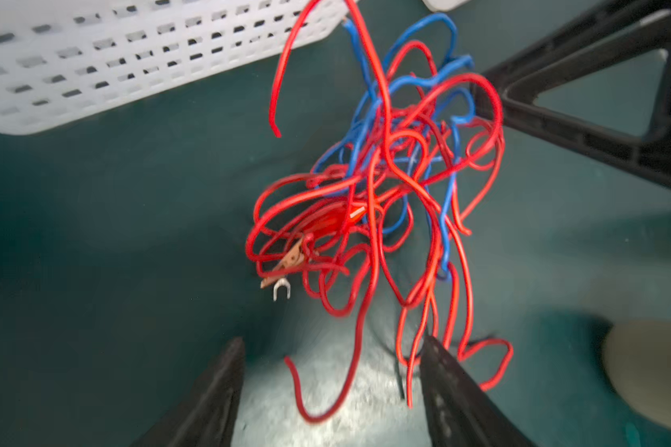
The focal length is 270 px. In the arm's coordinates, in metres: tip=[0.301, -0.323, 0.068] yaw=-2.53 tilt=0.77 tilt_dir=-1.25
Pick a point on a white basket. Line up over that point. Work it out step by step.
White basket: pixel (67, 44)
Where the gripper would land: (298, 327)
Offset right in the image ≈ -0.095 m
Offset up in the image ≈ 0.098 m
Image right, in the arm's axes = (cos(yaw), sin(yaw)) = (cos(-2.53), sin(-2.53)) = (-0.819, -0.574)
Image up, in the arm's axes = (-sin(yaw), cos(yaw)) = (0.574, -0.819)
Move = offset right * image right + offset up * image up = -0.095 * (-0.819, -0.574) + 0.098 * (0.574, -0.819) = (0.134, -0.026) m
Goal = tip + move = (0.301, -0.323) + (0.134, -0.026) = (0.435, -0.349) m
Length of the move = sqrt(0.134^2 + (-0.026)^2) = 0.136 m
Lined up before moving (within 0.02 m)? 0.136 >= 0.02, so no
